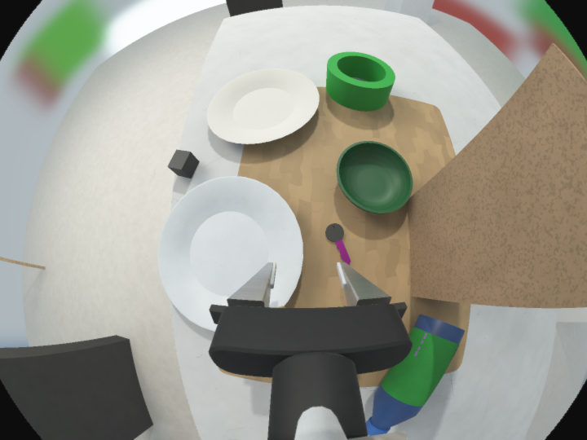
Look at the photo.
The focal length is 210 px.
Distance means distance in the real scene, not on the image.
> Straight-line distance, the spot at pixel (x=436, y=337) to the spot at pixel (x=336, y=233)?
about 15.5 cm
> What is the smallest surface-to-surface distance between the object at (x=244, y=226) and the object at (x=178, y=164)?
about 3.3 cm
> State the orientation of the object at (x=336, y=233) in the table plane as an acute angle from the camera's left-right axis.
about 60°
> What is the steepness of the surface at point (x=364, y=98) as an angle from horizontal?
about 90°
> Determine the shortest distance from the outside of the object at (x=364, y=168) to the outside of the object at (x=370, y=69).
about 7.8 cm
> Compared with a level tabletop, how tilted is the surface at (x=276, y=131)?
about 26°
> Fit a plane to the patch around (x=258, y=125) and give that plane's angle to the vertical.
about 90°
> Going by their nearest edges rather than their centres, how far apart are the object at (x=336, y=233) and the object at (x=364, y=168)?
about 2.8 cm
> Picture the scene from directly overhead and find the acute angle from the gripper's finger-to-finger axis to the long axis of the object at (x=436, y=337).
about 62°
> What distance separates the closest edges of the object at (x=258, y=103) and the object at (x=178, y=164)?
about 4.1 cm
